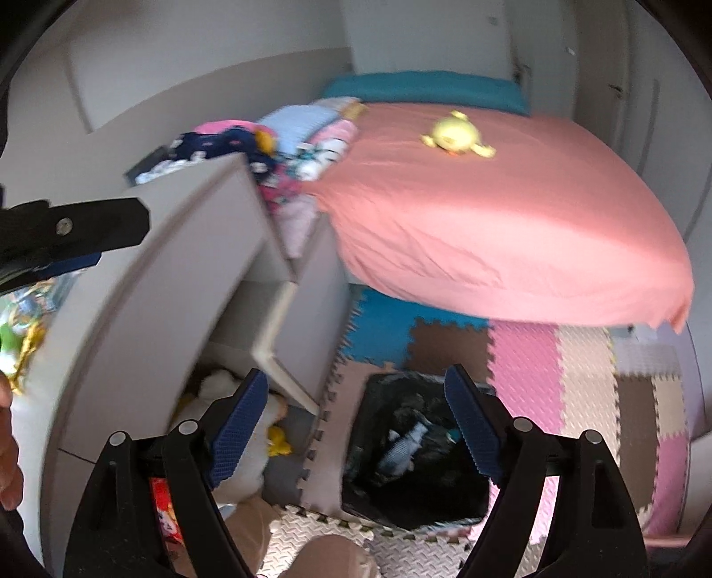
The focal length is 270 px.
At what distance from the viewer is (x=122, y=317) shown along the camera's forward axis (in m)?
0.226

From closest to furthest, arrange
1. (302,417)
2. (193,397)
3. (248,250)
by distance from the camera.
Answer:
1. (248,250)
2. (193,397)
3. (302,417)

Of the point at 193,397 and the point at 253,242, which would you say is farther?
the point at 193,397

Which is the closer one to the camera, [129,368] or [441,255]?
[129,368]

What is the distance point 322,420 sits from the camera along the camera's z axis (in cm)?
83.0

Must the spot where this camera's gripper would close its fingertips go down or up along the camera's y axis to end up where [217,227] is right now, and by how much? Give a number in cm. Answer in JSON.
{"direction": "up", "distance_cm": 14.7}

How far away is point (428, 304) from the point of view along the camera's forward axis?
932mm

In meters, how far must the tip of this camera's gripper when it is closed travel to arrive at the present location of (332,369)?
0.848

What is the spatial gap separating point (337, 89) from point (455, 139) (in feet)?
3.989

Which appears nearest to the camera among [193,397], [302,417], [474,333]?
[193,397]

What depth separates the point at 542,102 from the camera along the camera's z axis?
6.676 ft

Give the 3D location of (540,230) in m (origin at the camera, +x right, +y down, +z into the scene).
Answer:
(0.518, -0.196, 0.623)

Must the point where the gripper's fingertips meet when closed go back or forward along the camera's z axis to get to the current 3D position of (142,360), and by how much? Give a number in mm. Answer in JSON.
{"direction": "forward", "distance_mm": 130}

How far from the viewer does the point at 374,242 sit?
815 mm

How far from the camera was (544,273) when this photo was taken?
695 millimetres

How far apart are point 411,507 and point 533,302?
0.733m

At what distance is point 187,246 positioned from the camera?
31.8 cm

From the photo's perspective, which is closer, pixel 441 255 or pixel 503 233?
pixel 503 233

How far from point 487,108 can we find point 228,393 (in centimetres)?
201.9

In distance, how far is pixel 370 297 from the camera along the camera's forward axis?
3.671 ft

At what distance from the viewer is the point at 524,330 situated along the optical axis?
89.3 centimetres

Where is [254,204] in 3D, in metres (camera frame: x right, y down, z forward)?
(-0.180, -0.171, 0.445)

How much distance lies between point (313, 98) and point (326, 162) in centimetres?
107.8

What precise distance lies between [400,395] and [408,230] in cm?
45.7

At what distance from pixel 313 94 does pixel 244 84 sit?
74.0 centimetres

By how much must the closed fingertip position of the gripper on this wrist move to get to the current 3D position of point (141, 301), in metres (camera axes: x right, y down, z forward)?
(-0.258, -0.035, 0.125)

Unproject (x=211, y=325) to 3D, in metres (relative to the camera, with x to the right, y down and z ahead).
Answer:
(-0.228, 0.040, 0.390)
